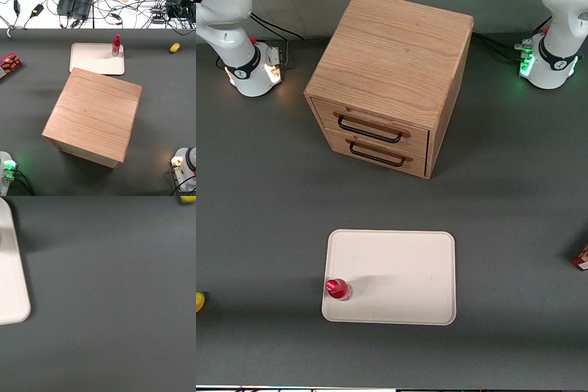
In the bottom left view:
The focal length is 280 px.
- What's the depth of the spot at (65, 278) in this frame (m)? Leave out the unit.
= 0.62
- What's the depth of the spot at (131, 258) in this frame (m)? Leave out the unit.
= 0.60
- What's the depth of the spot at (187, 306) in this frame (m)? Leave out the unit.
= 0.60
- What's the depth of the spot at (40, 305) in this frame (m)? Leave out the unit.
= 0.64
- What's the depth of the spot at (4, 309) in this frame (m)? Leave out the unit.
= 0.65
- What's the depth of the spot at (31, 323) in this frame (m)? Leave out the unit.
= 0.64
